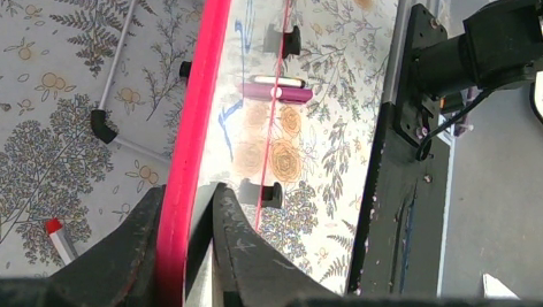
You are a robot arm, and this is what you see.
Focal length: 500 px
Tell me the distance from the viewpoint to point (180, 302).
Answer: 3.9 inches
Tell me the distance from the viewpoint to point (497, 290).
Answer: 26.3 inches
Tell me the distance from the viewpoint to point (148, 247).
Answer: 3.8 inches
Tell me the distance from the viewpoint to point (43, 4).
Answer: 13.0 inches
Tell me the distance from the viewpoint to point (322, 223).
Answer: 19.0 inches
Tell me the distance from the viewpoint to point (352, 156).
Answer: 21.0 inches
